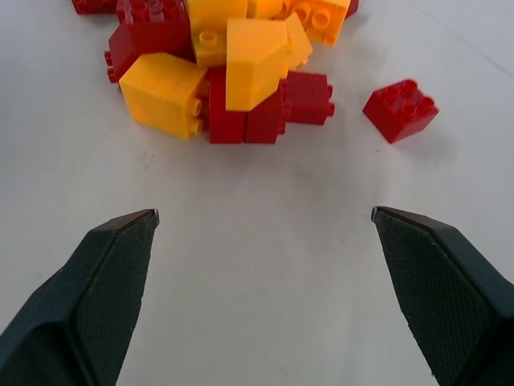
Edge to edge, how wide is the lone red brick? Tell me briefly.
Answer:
It measures about 3.4 cm.
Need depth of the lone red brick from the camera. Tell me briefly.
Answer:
The camera is 18.7 cm from the lone red brick.
